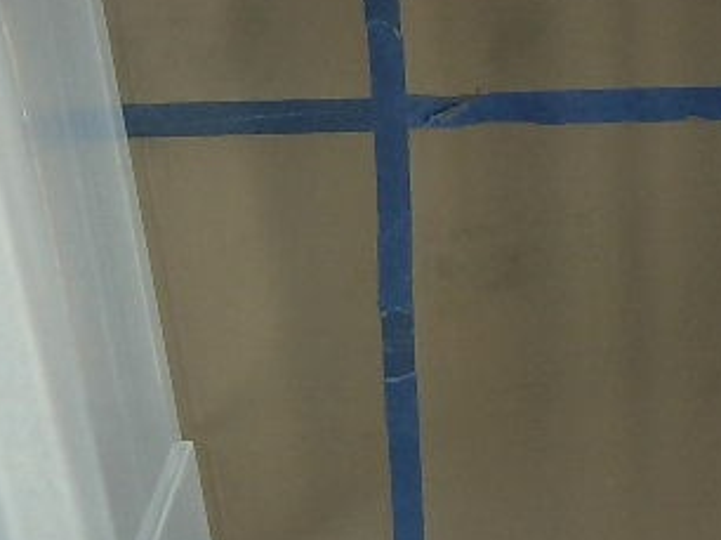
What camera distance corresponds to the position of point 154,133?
31.8cm

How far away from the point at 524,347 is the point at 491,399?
0.02 m

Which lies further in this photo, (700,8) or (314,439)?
(314,439)

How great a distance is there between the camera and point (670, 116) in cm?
30.2

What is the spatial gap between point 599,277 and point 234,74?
122 millimetres

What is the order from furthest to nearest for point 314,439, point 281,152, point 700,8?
point 314,439 > point 281,152 > point 700,8

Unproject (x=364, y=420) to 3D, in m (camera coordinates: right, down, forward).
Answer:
(0.001, 0.047, 0.348)

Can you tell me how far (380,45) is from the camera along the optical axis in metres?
0.30

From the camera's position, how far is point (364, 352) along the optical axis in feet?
1.11

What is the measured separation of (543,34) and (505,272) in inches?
2.84

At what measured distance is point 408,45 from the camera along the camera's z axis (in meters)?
0.30

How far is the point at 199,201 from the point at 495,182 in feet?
0.28

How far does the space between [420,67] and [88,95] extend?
3.66 inches

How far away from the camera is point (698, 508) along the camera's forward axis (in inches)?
13.78

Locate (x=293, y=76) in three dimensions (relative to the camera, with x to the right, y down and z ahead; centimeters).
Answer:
(-1.9, -5.4, 30.8)

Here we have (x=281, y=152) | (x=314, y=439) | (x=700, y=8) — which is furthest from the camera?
(x=314, y=439)

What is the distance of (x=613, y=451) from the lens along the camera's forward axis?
0.34 metres

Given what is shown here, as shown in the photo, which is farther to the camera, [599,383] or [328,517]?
[328,517]

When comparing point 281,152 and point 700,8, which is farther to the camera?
point 281,152

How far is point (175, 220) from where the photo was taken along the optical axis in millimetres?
328

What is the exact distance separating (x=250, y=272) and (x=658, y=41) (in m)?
0.14

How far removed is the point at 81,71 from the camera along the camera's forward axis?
0.31m

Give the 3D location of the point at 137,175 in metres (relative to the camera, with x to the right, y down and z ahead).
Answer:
(-0.064, -0.028, 0.323)
